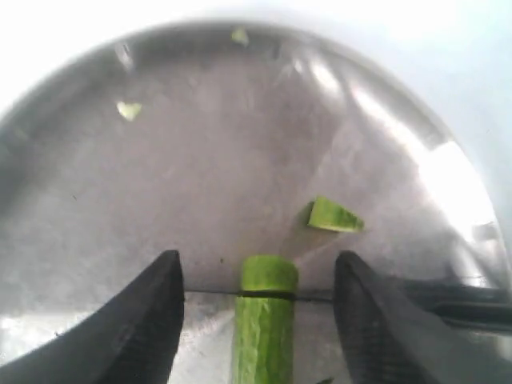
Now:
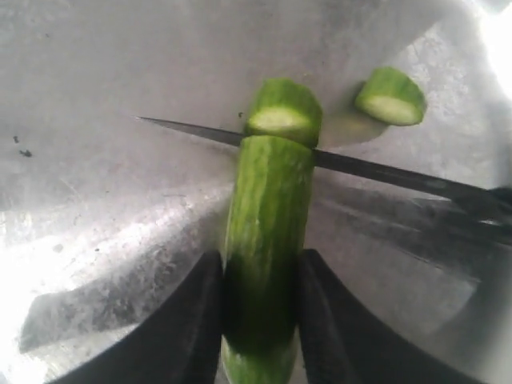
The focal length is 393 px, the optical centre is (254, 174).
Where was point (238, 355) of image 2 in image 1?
out of view
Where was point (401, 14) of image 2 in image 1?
[330, 140]
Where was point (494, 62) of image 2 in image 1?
[413, 160]
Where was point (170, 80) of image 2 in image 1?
[162, 247]
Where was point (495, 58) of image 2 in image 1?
[414, 157]
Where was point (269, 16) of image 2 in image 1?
[227, 172]
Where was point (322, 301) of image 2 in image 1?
on the gripper
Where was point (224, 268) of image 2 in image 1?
on the gripper
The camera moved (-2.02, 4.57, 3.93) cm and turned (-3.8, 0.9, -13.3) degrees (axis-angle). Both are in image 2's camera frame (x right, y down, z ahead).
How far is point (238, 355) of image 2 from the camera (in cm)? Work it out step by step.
Match in image 1: out of view, so can't triangulate
Estimated depth ≈ 10.2 cm
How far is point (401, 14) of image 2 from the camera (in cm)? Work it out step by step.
Match in image 1: (330, 140)
Lens distortion: small
Corrected for the turn = (330, 140) rotated by (3.8, -0.9, 13.3) degrees = (333, 132)
Disparity in y = 132 − 14 = 118 px
Pixels from centre = 132 − 174 = -42 px
Depth = (focal length × move down − pixels from centre × move ahead) ÷ disparity = (393 × 4.57 − (-42) × 3.93) ÷ 118 = (1796.01 − (-165.06)) ÷ 118 = 1961.07 ÷ 118 = 16.6 cm
